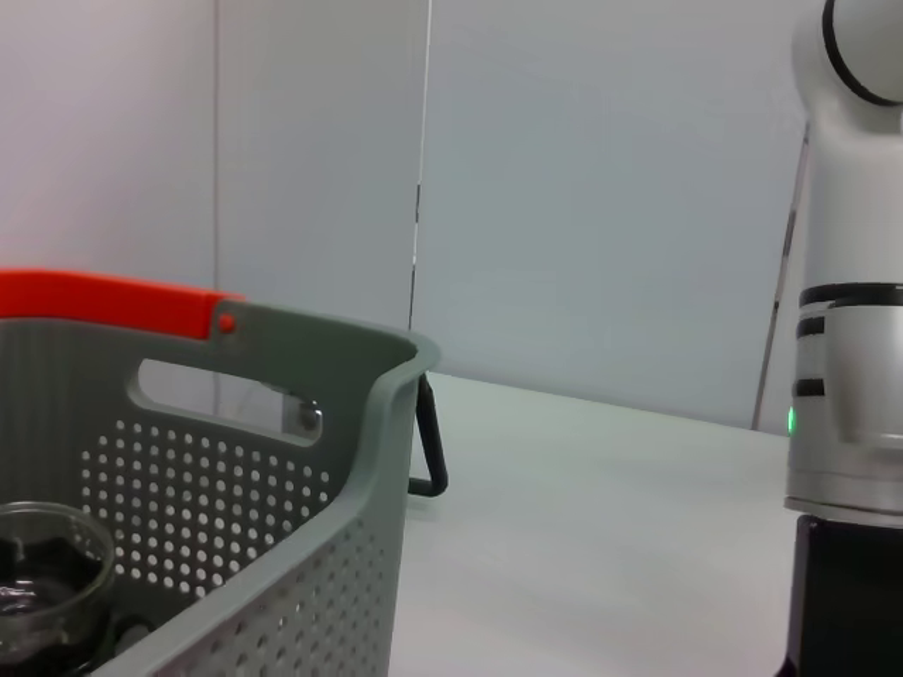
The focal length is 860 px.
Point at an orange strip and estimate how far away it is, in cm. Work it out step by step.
Location: (102, 299)
Opposite edges: (116, 324), (121, 278)
Apparent span = √((121 − 116)² + (324 − 278)²) = 46 px
True span ≈ 2.3 cm
Depth = focal length × true span ÷ apparent span = 860 × 2.3 ÷ 46 = 43.0 cm
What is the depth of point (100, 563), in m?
0.38
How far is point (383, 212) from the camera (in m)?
0.88
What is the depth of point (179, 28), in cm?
54.8
